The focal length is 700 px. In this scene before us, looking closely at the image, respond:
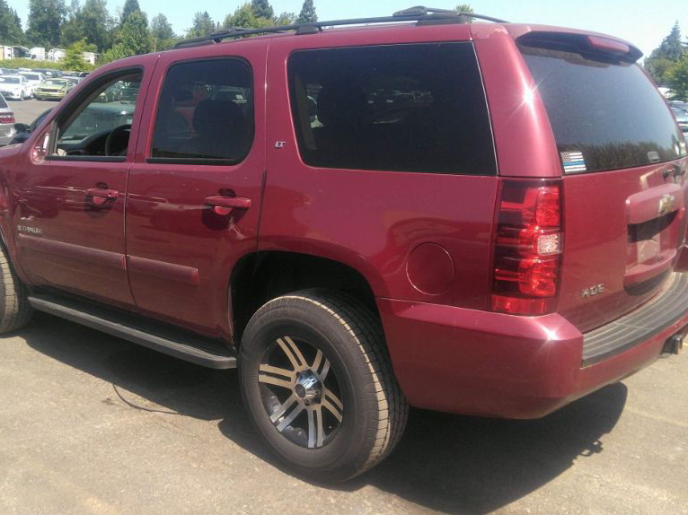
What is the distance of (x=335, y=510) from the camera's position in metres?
3.05

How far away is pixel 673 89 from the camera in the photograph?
204ft

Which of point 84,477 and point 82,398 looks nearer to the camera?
point 84,477

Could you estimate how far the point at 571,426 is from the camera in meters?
3.86

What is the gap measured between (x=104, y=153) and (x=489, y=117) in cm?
286

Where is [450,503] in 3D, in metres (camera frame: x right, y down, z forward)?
(0.46, 1.07, 3.11)

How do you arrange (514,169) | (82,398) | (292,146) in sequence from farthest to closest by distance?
(82,398), (292,146), (514,169)

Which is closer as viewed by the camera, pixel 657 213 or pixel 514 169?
pixel 514 169

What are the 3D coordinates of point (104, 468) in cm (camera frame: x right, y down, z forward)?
(-113, 99, 331)

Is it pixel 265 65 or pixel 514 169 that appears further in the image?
pixel 265 65

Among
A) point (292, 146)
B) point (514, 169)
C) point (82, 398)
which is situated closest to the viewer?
point (514, 169)

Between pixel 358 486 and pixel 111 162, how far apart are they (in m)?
2.23

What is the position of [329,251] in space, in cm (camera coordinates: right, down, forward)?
(-6, -3, 301)

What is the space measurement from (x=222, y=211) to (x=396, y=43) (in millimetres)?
1123

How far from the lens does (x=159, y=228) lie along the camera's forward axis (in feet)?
12.0

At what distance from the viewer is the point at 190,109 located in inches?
147

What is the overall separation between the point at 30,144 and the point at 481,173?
3.19m

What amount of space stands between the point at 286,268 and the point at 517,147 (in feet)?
4.56

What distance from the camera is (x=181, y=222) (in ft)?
11.6

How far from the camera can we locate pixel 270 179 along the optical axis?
3.21m

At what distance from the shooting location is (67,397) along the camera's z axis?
4.09 meters

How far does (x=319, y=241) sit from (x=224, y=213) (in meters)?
0.58

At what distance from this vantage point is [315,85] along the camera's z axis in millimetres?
3225
